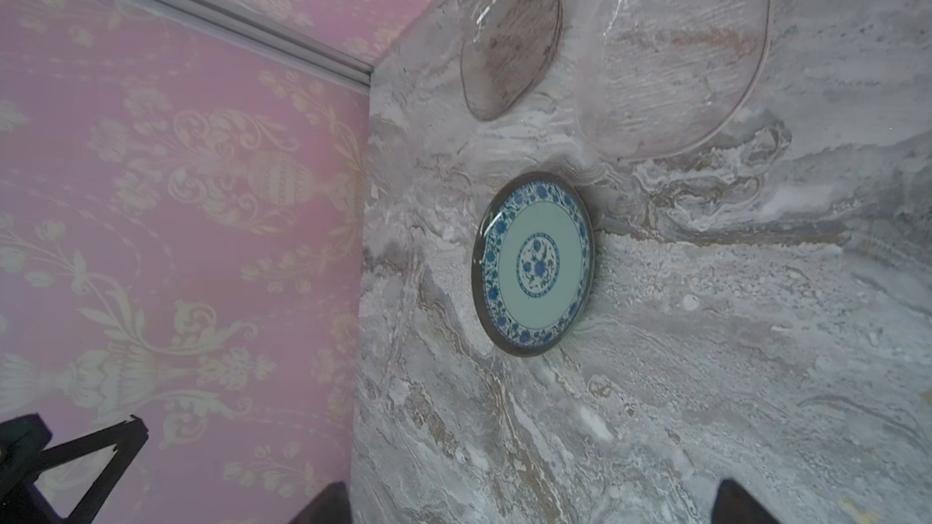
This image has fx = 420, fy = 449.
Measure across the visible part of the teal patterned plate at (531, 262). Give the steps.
Physical span ≈ 15.0 cm
Opposite edges: (532, 172), (532, 354)
Span in the image = 354 - 172 = 182 px
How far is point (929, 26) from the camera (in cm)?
20.3
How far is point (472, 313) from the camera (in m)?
0.448
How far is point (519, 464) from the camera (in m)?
0.375
